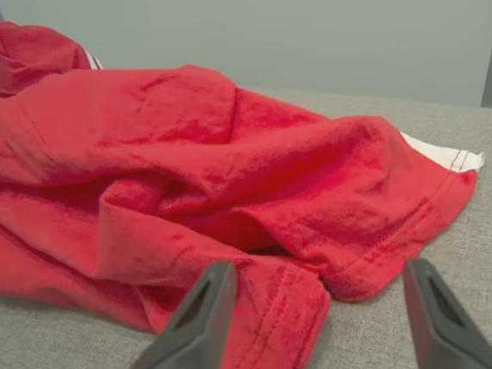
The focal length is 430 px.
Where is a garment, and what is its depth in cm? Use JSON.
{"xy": [165, 162], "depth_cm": 16.5}
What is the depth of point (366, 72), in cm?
67.8
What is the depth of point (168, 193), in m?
0.174
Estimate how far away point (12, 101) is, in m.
0.209
